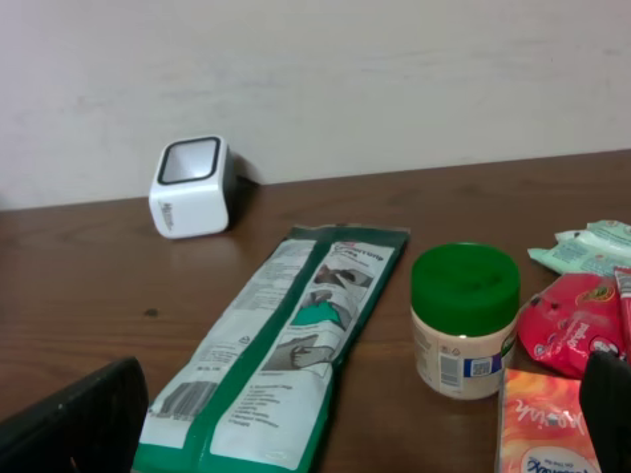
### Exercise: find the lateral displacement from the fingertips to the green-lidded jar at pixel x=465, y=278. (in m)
Roughly 0.063 meters to the right for the green-lidded jar at pixel x=465, y=278.

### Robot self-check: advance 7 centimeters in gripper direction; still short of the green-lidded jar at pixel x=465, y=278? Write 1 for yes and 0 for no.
1

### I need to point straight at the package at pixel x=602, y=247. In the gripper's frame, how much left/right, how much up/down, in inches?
The in-plane displacement from the gripper axis to the package at pixel x=602, y=247 amounts to 8.1 inches to the right and 3.5 inches down.

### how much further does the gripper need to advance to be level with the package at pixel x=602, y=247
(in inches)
Still 10.1 inches.

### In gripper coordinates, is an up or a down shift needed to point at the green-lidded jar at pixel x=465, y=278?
In the end effector's frame, pointing straight at the green-lidded jar at pixel x=465, y=278 requires the gripper to move down.

